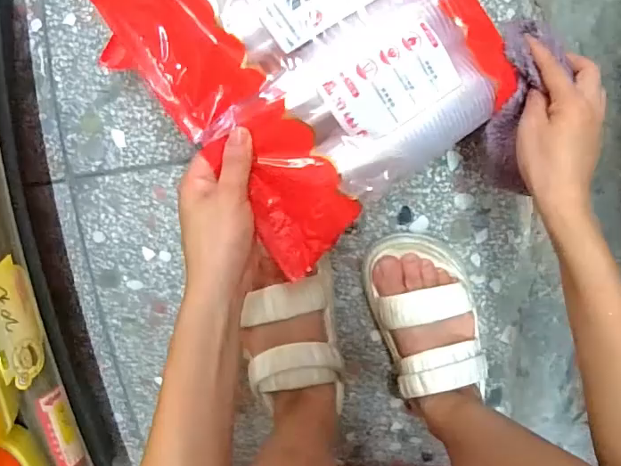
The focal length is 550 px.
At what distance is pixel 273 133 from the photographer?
1.292ft

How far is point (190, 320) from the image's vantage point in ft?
1.22

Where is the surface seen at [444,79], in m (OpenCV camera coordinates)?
(0.099, -0.115, 0.389)

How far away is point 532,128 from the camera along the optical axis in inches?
14.79

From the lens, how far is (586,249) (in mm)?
356

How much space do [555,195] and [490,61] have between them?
0.383 ft

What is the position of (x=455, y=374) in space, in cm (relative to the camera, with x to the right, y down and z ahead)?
(14.7, 14.1, 52.5)

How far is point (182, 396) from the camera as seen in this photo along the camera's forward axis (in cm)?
35.7

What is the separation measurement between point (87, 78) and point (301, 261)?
0.30 meters

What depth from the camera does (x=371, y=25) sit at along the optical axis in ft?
1.22

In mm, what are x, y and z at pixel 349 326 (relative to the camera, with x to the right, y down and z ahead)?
(44, 104, 605)

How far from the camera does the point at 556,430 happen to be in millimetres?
700

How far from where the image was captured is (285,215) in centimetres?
41.4

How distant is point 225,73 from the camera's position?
37.2 cm
